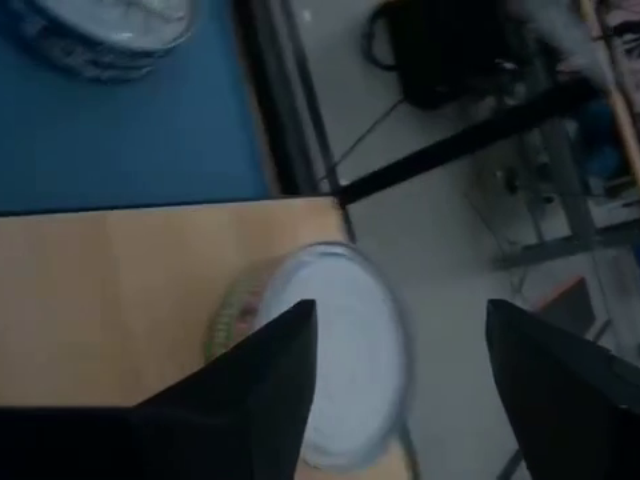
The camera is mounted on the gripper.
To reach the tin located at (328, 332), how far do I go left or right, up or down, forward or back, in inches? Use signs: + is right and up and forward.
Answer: (-0.9, -1.2, 1.7)
